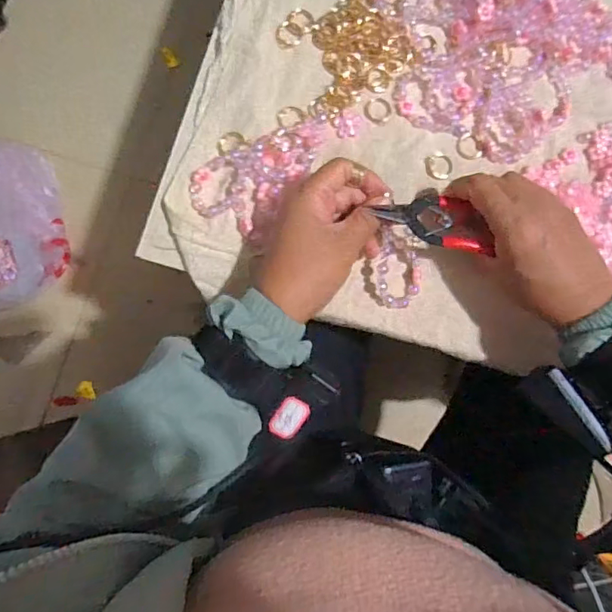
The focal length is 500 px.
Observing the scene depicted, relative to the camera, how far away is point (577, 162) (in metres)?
0.405

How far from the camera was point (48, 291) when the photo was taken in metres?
0.932

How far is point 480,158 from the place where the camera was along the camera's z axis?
412 millimetres

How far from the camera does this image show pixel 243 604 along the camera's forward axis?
0.815 feet

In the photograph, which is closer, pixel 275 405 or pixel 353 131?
pixel 275 405

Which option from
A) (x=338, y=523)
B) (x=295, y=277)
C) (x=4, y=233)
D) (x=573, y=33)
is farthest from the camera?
(x=4, y=233)

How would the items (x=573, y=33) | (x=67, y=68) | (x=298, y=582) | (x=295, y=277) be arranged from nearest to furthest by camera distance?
1. (x=298, y=582)
2. (x=295, y=277)
3. (x=573, y=33)
4. (x=67, y=68)

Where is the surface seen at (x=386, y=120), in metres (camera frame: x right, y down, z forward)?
(0.070, -0.161, 0.413)

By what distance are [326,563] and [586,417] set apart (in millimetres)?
204

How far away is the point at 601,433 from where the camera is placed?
13.07 inches

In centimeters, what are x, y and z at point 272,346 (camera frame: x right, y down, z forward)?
(-2.0, 2.5, 32.9)

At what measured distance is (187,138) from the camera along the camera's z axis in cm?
41.8

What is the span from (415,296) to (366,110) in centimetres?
16.5

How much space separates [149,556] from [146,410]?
0.277 feet

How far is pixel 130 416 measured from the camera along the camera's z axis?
0.326m

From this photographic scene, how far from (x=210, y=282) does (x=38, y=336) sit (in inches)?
26.94

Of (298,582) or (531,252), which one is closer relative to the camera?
(298,582)

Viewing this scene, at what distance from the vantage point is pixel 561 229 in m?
0.333

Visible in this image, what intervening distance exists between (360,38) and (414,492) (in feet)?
1.245

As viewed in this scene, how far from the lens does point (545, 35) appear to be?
1.288 ft

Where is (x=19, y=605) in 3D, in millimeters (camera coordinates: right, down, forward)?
(-103, 109, 206)

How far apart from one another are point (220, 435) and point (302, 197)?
0.167 m
